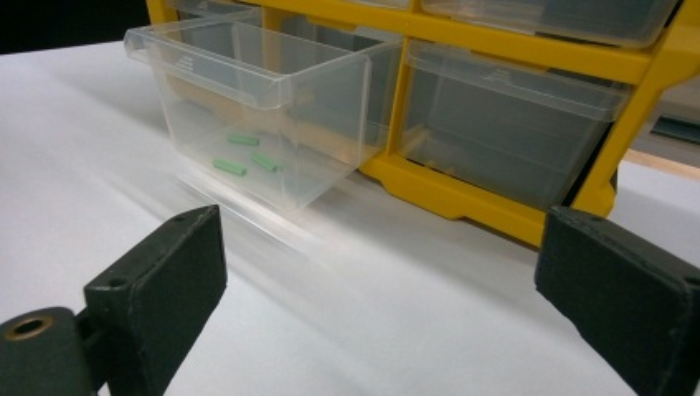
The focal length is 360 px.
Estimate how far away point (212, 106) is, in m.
0.196
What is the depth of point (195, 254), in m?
0.079
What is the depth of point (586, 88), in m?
0.172
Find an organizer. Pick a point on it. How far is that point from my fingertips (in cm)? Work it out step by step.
Where the fingertips would meet: pixel (377, 218), depth ≈ 11.2 cm
Organizer: pixel (431, 182), depth ≈ 24.0 cm
Forward = object depth − fingertip depth = 24.0 − 11.2 = 12.8 cm
Right of the fingertips ≈ 4.6 cm
Down from the fingertips ≈ -1.7 cm
Distance = √(forward² + right² + down²) = √(12.8² + 4.6² + (-1.7)²) = 13.7 cm
